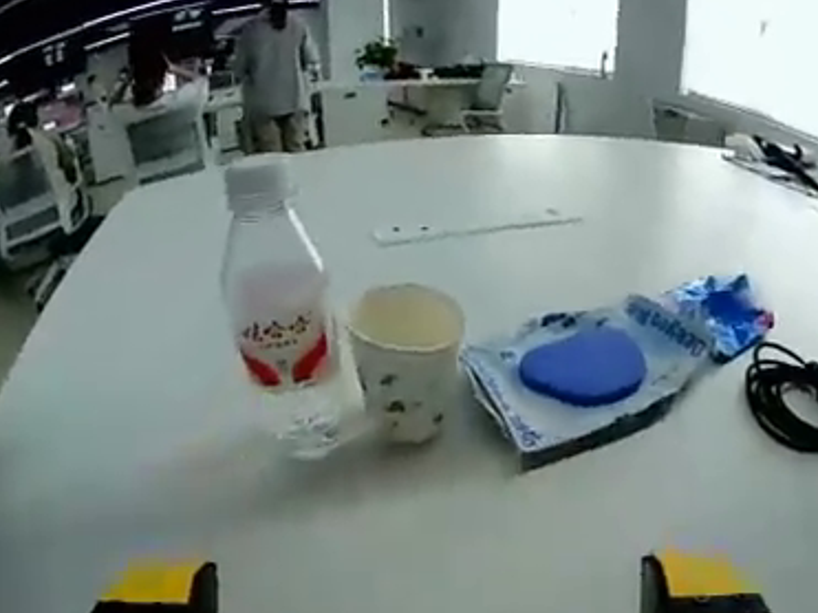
Could you tell me whether the paper cup at (402, 360) would fit into a gap 3 inches wide?
yes
Distance of the white table at (437, 563) from the lens (inches)? A rough figure will do. Just the number.
9
If you measured the paper cup at (402, 360) with a tape, what would you get along its longest side (inches)? A rough figure will do. Just the number.
4
Quick one: depth of the paper cup at (402, 360) (inches)? A rough figure will do. Just the number.
10
